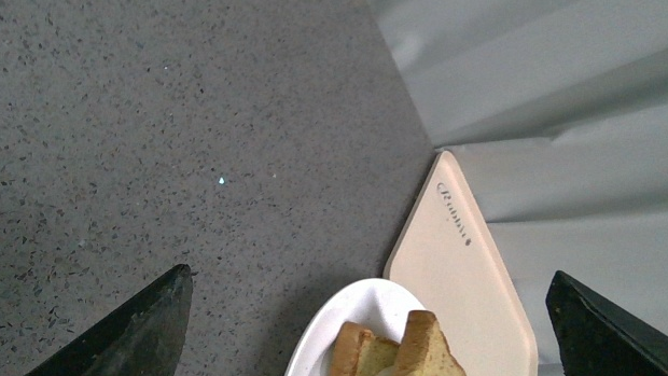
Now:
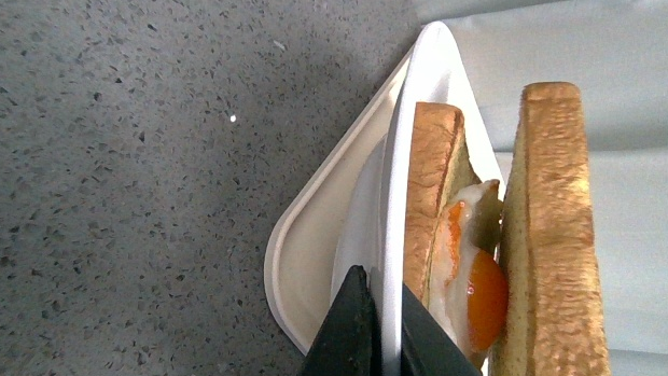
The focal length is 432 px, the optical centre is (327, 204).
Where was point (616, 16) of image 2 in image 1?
[544, 148]
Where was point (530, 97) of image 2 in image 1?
moved
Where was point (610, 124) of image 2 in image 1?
[556, 203]
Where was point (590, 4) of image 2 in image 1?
[530, 142]
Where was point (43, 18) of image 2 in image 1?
[310, 187]
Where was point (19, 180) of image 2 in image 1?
[311, 247]
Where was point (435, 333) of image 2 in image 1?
on the gripper
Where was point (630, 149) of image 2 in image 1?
[570, 217]
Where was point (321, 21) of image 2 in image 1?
[389, 161]
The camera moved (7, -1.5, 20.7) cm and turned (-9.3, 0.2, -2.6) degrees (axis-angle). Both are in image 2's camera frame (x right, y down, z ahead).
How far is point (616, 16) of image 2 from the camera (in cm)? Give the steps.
Same point in image 1: (544, 148)
Lens distortion: small
Without the rotation = (544, 148) rotated by (9.3, -0.2, 2.6) degrees = (553, 85)
Shift in y = 85 - 16 = 69 px
Pixels from centre = 85 - 204 = -119 px
Depth = (focal length * move down - pixels from centre * move ahead) / shift = (432 * (-1.5) - (-119) * 20.7) / 69 = (-648 - (-2463.3)) / 69 = 1815.3 / 69 = 26.3 cm
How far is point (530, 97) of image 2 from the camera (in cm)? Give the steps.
Same point in image 1: it moved, so can't triangulate
Estimated depth: about 13.6 cm
